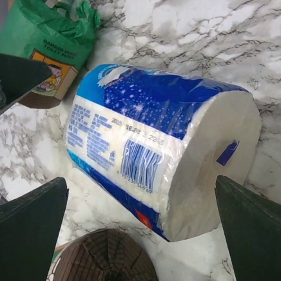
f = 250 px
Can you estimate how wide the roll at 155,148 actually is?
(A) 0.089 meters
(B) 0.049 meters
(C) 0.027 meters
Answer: A
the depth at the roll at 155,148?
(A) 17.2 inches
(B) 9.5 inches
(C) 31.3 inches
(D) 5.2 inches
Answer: D
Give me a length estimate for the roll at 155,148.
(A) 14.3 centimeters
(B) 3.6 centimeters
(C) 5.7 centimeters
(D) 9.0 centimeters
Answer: A
